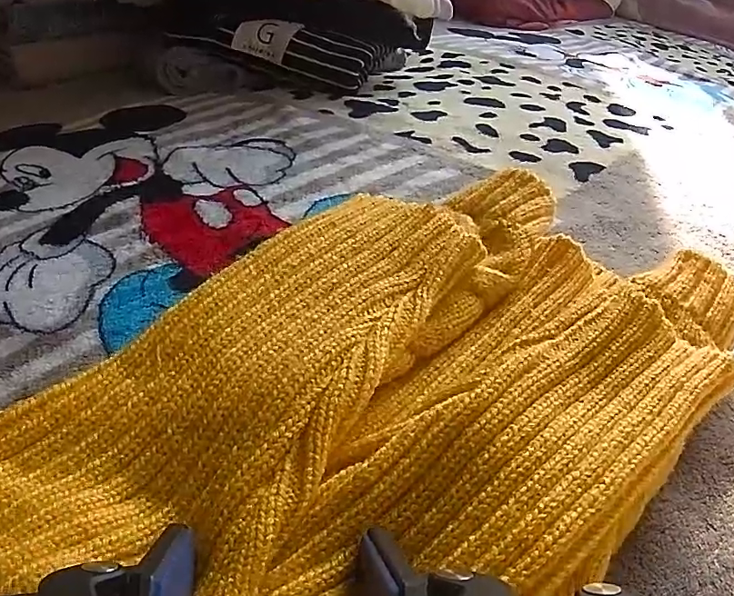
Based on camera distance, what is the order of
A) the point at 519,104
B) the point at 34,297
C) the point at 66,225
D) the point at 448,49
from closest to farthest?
1. the point at 34,297
2. the point at 66,225
3. the point at 519,104
4. the point at 448,49

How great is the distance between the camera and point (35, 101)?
0.525 m

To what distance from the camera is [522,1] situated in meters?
0.909

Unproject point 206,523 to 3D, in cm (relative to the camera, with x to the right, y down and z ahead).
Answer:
(-3.4, 4.8, 13.6)

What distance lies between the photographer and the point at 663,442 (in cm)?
17.7

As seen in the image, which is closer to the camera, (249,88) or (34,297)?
(34,297)

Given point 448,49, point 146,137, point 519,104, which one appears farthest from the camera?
point 448,49

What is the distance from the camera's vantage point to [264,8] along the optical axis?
1.692 feet

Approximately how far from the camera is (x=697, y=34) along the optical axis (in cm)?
107.0

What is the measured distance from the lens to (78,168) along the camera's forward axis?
0.384 m

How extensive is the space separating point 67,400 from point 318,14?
0.442 meters

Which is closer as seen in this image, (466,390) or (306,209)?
(466,390)

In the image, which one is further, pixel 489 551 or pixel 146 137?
pixel 146 137

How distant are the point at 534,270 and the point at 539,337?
66 millimetres

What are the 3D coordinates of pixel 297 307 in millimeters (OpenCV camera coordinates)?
(-22, 3, 212)

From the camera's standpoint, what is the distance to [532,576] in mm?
137

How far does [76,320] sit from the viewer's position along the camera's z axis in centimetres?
25.6

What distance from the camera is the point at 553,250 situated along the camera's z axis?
27.4 cm

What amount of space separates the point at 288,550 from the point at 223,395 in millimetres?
51

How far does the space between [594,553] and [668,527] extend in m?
0.049

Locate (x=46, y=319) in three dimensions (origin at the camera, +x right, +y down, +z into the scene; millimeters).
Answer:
(-130, 6, 255)

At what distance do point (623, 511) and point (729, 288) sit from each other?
0.131 metres

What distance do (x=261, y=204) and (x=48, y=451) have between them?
217mm
